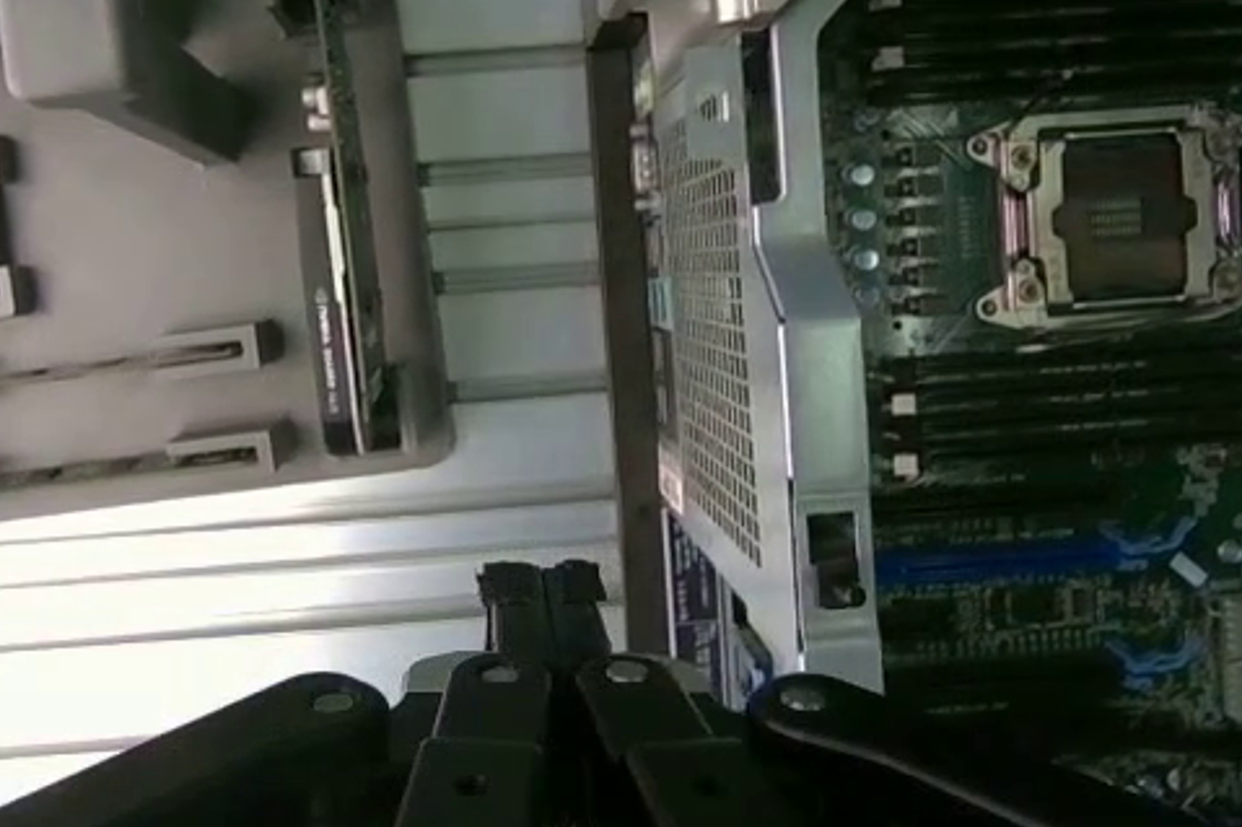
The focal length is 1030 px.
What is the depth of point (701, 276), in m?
0.270
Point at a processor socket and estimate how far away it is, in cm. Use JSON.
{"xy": [1124, 198], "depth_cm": 35.2}
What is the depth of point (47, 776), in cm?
37.4
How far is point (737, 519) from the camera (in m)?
0.250
